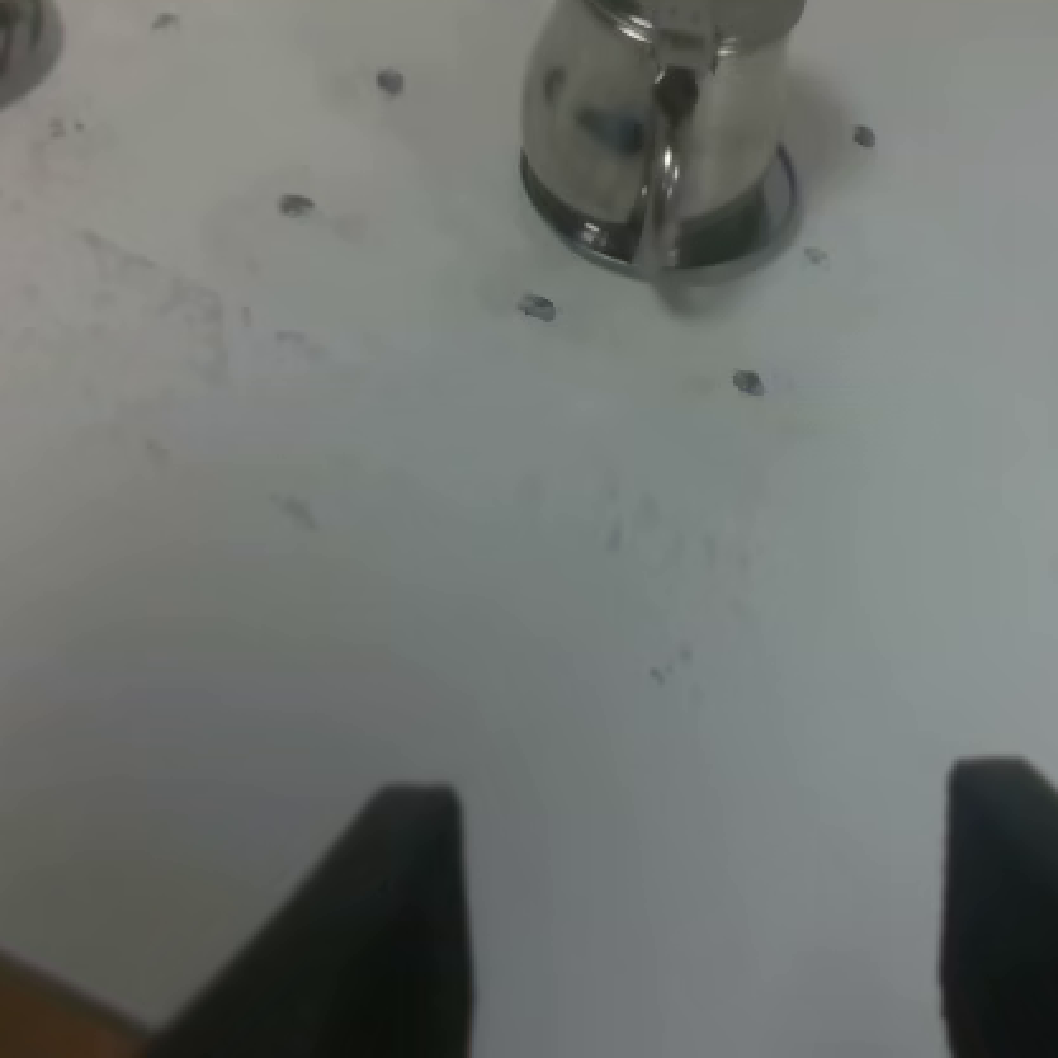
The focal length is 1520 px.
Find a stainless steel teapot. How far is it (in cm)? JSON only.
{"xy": [653, 100], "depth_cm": 45.0}
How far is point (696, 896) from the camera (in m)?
0.367
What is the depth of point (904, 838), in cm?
38.3
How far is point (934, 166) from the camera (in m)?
0.549
